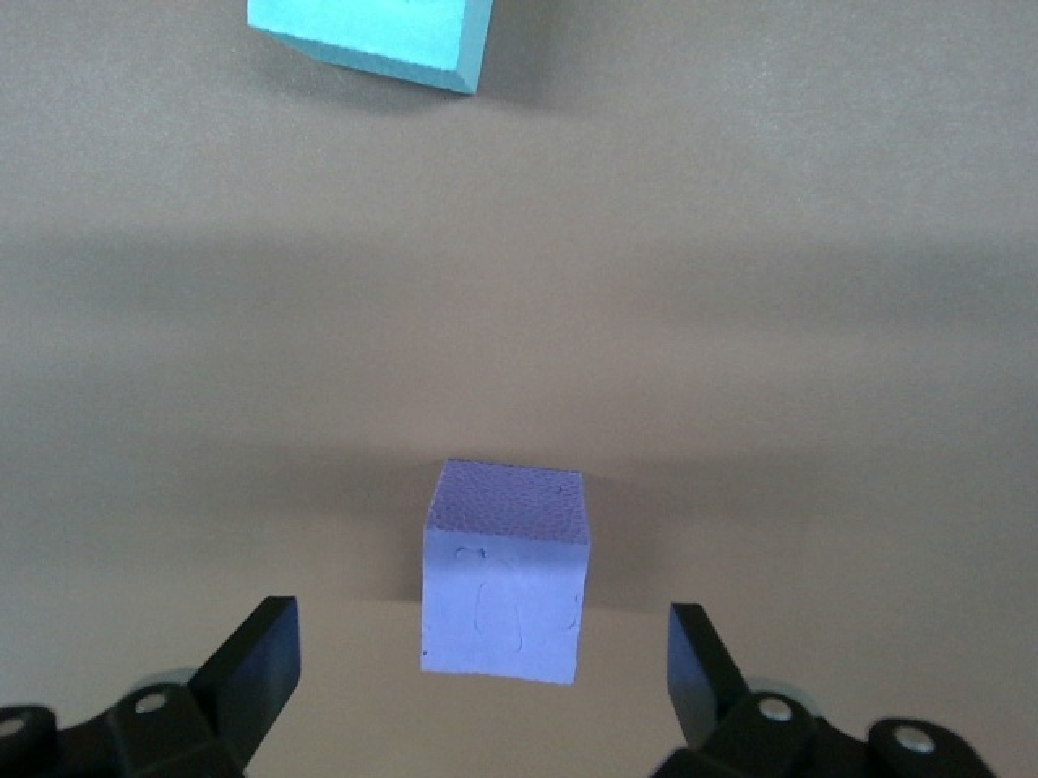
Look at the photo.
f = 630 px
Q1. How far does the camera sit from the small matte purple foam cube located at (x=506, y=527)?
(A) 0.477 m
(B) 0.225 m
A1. (B)

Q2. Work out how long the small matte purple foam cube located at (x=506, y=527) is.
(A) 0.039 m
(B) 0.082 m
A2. (B)

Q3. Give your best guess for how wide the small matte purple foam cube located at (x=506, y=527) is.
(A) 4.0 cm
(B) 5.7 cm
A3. (B)

